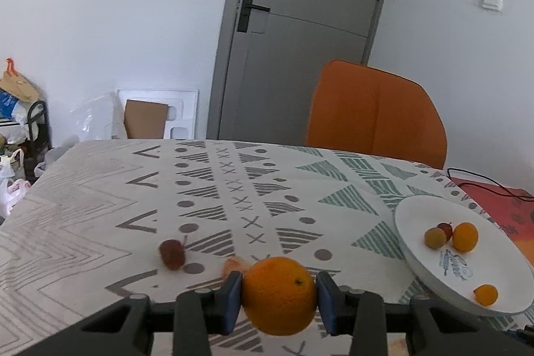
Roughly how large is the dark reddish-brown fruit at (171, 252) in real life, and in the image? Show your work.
Actual size ≈ 2.6 cm
Opposite edges: (167, 240), (178, 269)
Apparent size = √((178 − 167)² + (269 − 240)²) = 31 px
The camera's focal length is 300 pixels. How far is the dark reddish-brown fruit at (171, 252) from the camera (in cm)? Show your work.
Distance = focal length × actual size ÷ apparent size = 300 × 2.6 ÷ 31 = 25.2 cm
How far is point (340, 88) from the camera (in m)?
0.715
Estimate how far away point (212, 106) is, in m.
1.570
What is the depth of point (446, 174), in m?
0.602
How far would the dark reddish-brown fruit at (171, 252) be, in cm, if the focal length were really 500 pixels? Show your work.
Distance = focal length × actual size ÷ apparent size = 500 × 2.6 ÷ 31 = 41.9 cm
